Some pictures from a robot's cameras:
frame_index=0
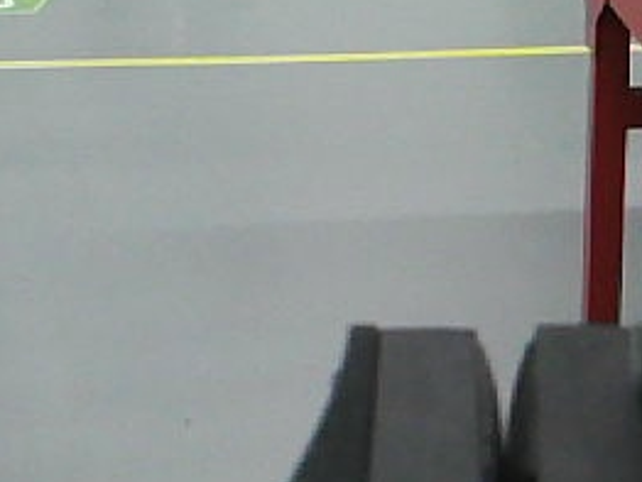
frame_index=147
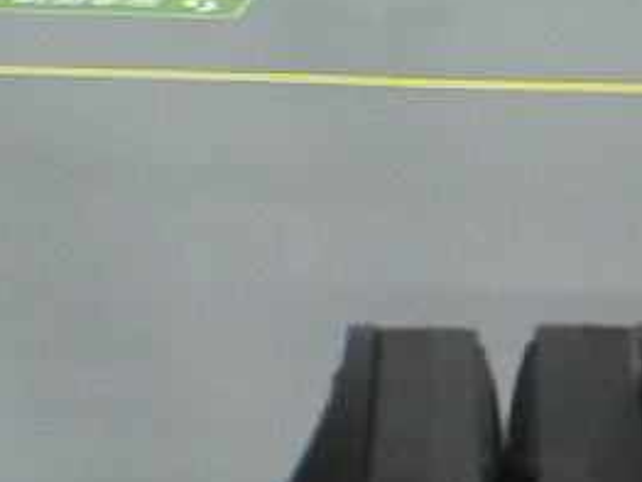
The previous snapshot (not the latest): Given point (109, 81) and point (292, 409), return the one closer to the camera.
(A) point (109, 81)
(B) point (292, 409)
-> (B)
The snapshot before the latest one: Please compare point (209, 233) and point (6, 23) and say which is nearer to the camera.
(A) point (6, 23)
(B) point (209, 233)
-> (B)
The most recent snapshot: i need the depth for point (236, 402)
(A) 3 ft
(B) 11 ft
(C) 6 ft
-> (C)
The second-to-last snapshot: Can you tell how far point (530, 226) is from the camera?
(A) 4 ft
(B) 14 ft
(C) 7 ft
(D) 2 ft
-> (C)
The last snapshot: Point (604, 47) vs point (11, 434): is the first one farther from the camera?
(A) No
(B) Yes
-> (B)
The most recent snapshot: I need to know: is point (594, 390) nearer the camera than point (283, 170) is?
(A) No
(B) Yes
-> (B)
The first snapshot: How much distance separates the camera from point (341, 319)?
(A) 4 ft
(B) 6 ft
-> (B)
